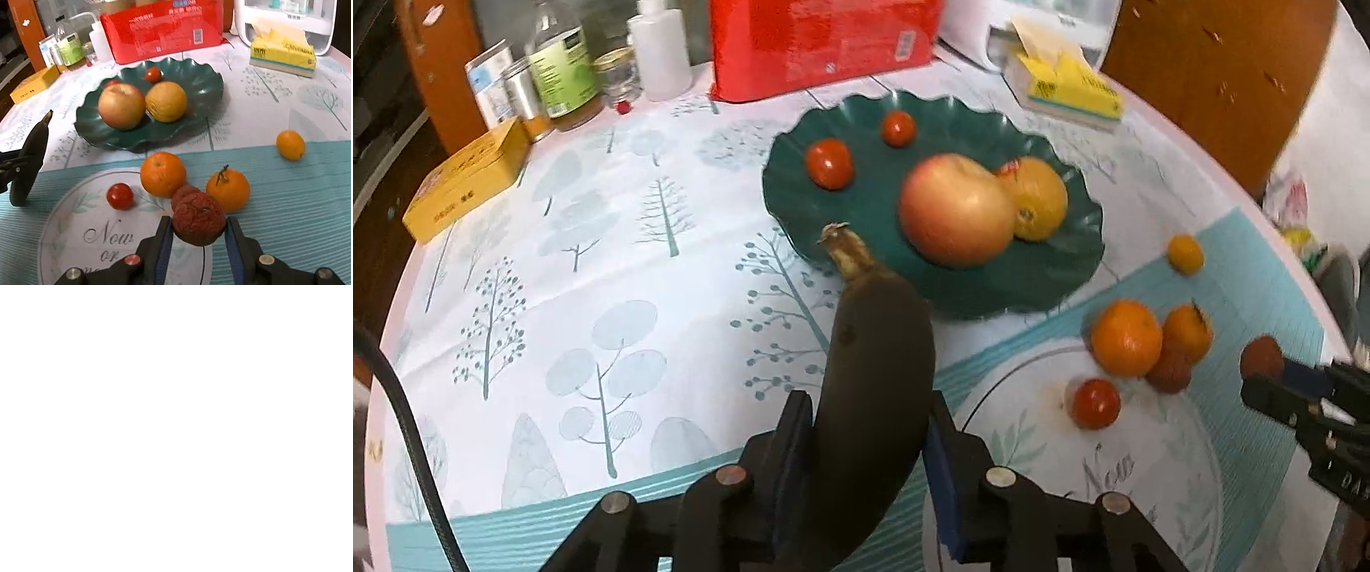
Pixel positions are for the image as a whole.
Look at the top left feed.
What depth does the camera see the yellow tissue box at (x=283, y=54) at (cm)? 31.9
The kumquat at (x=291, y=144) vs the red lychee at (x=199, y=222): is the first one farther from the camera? Yes
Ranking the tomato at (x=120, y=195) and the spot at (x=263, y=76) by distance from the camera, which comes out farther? spot at (x=263, y=76)
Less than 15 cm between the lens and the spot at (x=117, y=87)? No
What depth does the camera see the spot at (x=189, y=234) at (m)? 0.100
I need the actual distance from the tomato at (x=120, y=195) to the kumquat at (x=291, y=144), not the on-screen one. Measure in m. 0.183
